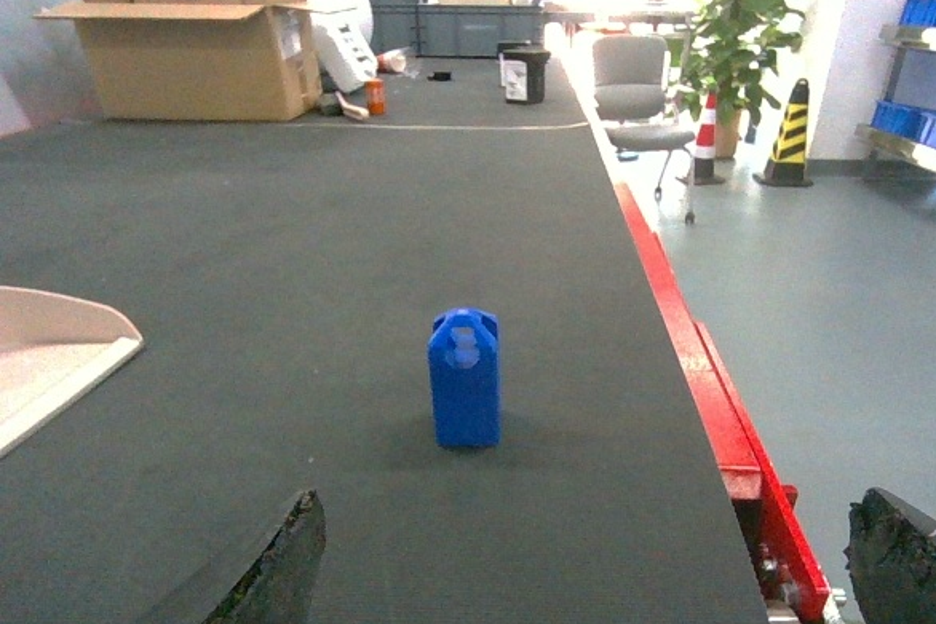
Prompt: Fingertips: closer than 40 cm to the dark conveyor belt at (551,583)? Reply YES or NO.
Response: YES

